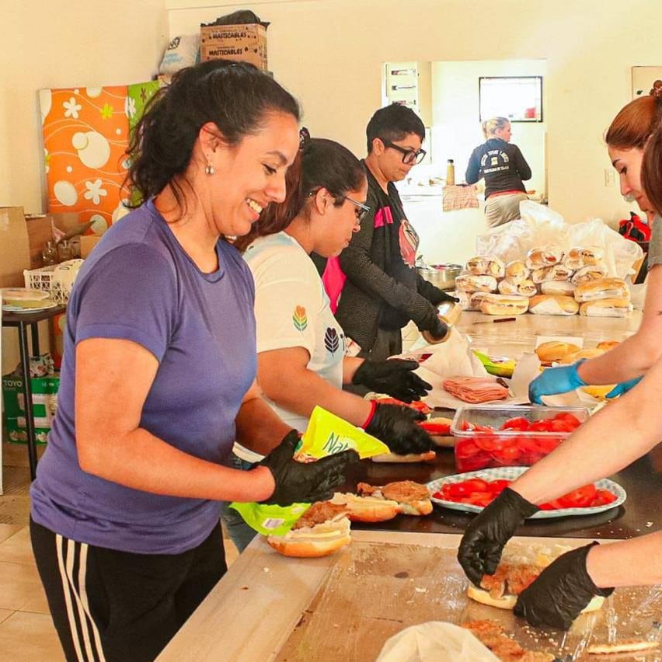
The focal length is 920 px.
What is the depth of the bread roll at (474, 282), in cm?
447.7
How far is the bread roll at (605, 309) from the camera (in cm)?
430.5
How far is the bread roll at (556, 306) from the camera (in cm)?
439.5
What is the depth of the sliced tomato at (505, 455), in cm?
199.7
